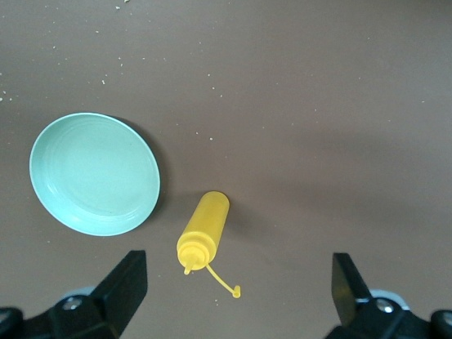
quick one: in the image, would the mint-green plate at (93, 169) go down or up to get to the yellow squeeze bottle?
down
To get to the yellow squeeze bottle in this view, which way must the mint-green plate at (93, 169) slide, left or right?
right
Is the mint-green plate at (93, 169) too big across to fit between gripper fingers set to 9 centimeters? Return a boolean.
True
